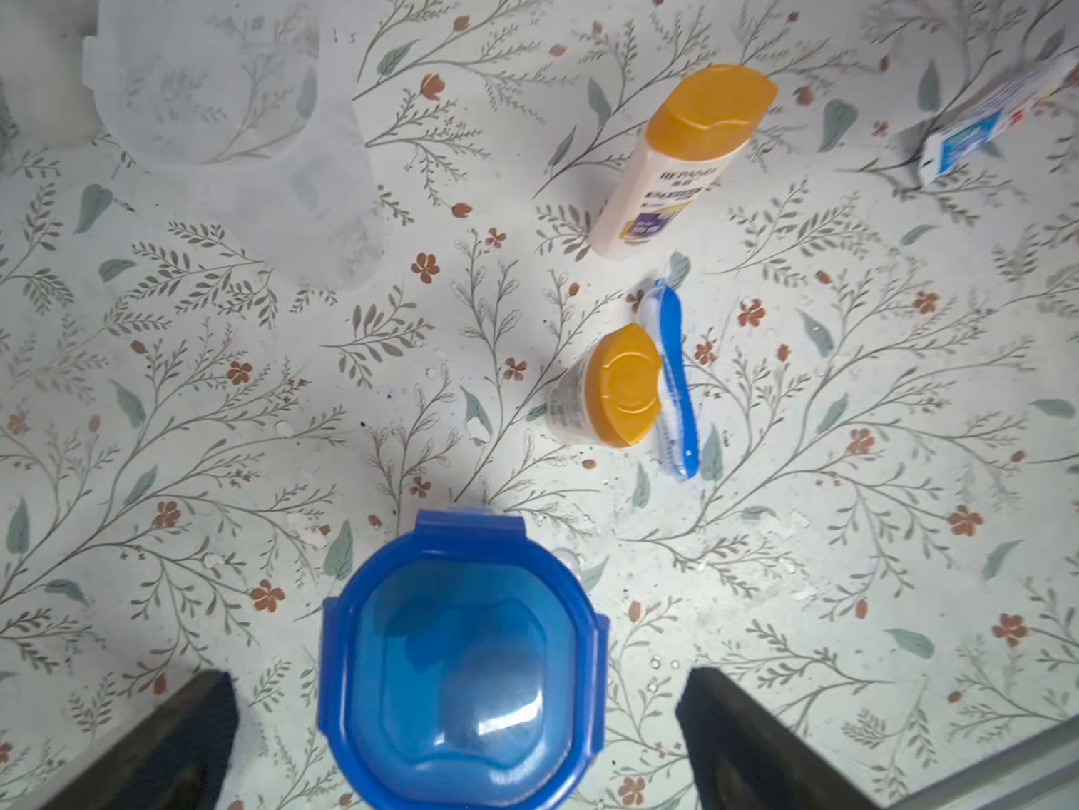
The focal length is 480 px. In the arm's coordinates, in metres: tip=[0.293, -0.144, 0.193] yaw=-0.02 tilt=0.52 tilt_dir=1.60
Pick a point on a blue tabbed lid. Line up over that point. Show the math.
Blue tabbed lid: at (465, 629)
Spot straight below the gripper: (477, 619)
Gap right in the image ≈ -0.004 m
Gap up in the image ≈ -0.002 m
Image right, in the arm's axes = (cos(yaw), sin(yaw)) = (cos(-0.02), sin(-0.02)) = (1.000, -0.020)
Image up, in the arm's axes = (-sin(yaw), cos(yaw)) = (0.020, 1.000)
Move = gap right * image right + gap up * image up = -0.004 * (1.000, -0.020) + (-0.002) * (0.020, 1.000) = (-0.004, -0.002) m
Target = tip + move = (0.293, -0.144) + (-0.004, -0.002) = (0.289, -0.146) m
Distance to move = sqrt((-0.004)^2 + (-0.002)^2) = 0.004 m
Lined up already (within 0.02 m)? 0.004 < 0.02, so yes
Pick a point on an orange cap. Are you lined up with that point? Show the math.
Orange cap: at (712, 111)
Spot straight below the gripper: (477, 619)
Gap right in the image ≈ 0.089 m
Gap up in the image ≈ 0.164 m
Image right, in the arm's axes = (cos(yaw), sin(yaw)) = (cos(-0.02), sin(-0.02)) = (1.000, -0.020)
Image up, in the arm's axes = (-sin(yaw), cos(yaw)) = (0.020, 1.000)
Move = gap right * image right + gap up * image up = 0.089 * (1.000, -0.020) + 0.164 * (0.020, 1.000) = (0.092, 0.162) m
Target = tip + move = (0.293, -0.144) + (0.092, 0.162) = (0.385, 0.018) m
Distance to move = sqrt(0.092^2 + 0.162^2) = 0.186 m
Lined up (within 0.02 m)? 0.186 >= 0.02, so no
